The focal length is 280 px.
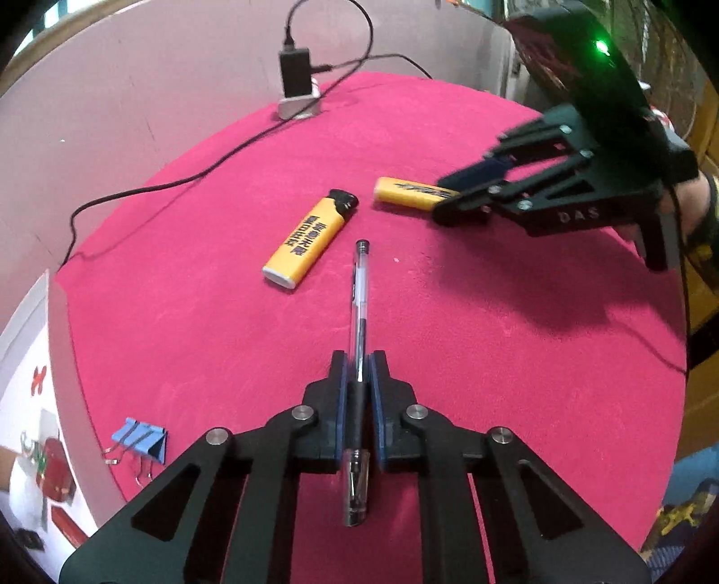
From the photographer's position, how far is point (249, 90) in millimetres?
306

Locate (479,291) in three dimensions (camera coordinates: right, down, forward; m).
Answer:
(0.070, -0.002, 0.145)

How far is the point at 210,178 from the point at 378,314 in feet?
0.727

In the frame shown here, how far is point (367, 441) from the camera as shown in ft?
0.332

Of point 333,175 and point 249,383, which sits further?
point 333,175

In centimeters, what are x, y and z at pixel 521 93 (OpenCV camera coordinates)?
(113.3, -137.8, 125.9)

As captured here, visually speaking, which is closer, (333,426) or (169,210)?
(333,426)

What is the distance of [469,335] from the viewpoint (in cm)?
13.2

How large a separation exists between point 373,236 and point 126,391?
0.187 metres

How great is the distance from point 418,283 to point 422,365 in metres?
0.047

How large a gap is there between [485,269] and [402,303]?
5.8 cm

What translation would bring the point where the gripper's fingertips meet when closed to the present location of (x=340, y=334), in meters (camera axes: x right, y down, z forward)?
(-0.007, -0.015, 0.006)

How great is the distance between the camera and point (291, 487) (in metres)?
0.056

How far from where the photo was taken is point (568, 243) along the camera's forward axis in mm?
164

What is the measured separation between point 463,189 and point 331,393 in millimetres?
155

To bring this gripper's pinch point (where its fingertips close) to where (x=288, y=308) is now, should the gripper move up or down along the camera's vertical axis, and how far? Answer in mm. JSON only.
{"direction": "up", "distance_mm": 27}

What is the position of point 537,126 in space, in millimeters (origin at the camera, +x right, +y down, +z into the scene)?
(126, -117, 135)

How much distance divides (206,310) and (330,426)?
114mm

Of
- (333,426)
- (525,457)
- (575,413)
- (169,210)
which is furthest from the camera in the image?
(169,210)

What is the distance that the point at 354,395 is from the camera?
0.353 ft

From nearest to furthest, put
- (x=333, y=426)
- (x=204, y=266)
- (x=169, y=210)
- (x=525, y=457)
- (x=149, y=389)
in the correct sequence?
(x=525, y=457), (x=333, y=426), (x=149, y=389), (x=204, y=266), (x=169, y=210)

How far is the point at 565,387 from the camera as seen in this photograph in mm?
109

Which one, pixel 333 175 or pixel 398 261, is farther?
pixel 333 175

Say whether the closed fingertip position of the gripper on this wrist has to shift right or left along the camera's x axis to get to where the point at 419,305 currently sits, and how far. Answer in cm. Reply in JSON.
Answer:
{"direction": "right", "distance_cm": 3.4}

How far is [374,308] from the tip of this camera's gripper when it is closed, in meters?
0.032

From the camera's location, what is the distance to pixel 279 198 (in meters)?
0.201

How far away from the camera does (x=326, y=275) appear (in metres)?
0.157
